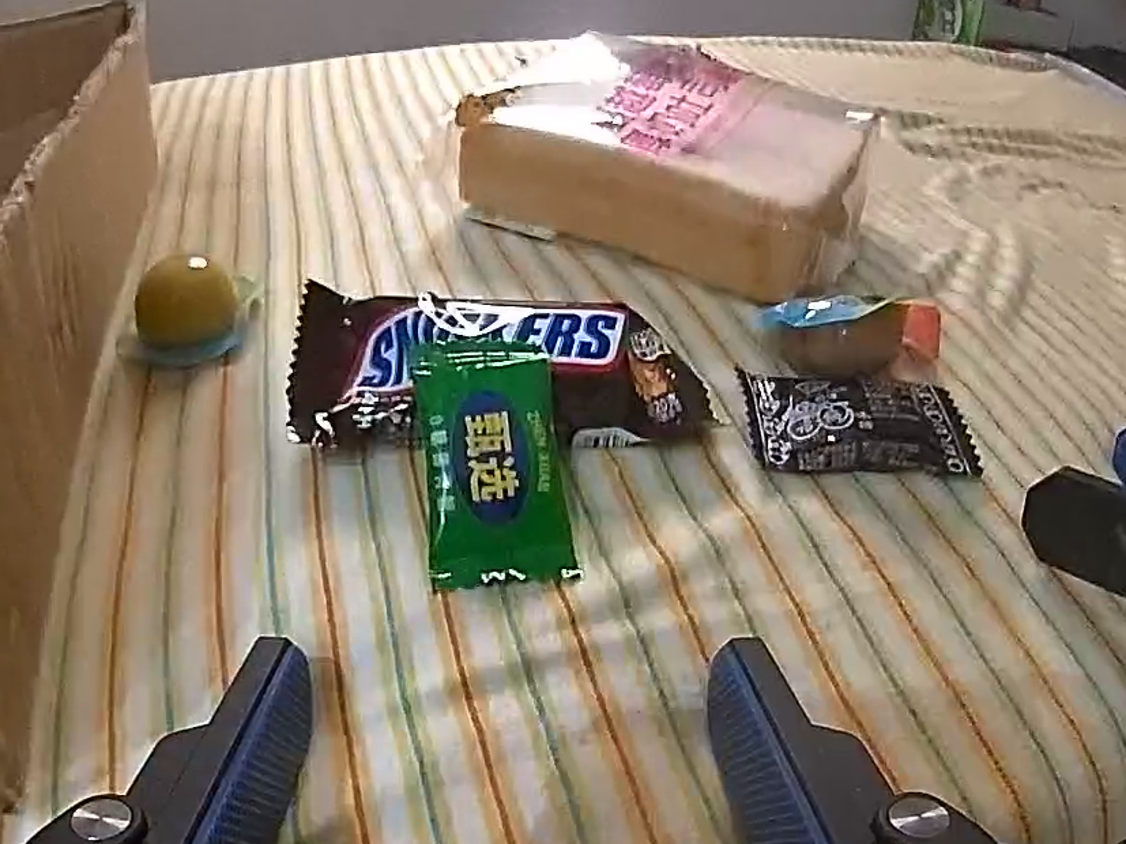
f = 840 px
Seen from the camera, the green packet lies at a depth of 13.9 cm.
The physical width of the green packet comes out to 2.3 cm.
